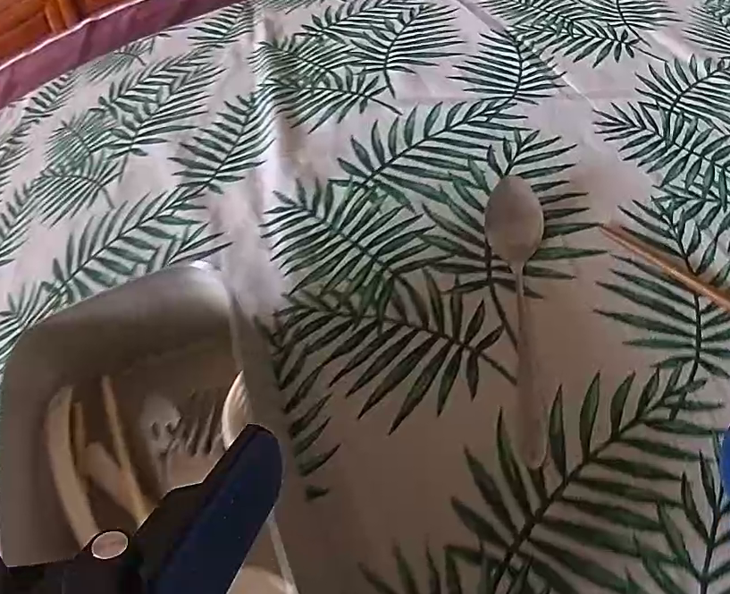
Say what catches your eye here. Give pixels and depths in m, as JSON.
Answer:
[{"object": "metal spoon", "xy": [522, 282], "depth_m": 0.247}, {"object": "metal tray", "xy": [57, 344], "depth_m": 0.227}, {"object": "chopstick", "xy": [692, 286], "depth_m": 0.224}]

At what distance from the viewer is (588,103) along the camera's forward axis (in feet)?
1.046

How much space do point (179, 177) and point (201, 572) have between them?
30.3cm

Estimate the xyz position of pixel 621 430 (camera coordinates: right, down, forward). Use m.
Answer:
(0.099, 0.055, 0.196)

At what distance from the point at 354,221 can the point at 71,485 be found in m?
0.193

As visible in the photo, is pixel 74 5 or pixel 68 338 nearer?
pixel 68 338

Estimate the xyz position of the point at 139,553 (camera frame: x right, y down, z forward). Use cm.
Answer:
(-4.0, 4.2, 8.0)

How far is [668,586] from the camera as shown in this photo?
6.16 inches

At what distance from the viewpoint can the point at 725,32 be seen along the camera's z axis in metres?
0.357

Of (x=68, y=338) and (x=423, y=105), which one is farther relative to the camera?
(x=423, y=105)

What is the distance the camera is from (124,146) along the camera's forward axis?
1.283ft

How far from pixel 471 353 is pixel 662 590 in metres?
0.126

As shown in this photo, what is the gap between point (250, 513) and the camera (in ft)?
0.351

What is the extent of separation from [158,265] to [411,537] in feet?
0.668

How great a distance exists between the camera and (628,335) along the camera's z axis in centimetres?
22.0

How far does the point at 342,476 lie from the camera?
8.33 inches

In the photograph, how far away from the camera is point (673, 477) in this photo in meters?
0.180

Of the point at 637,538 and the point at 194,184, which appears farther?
the point at 194,184
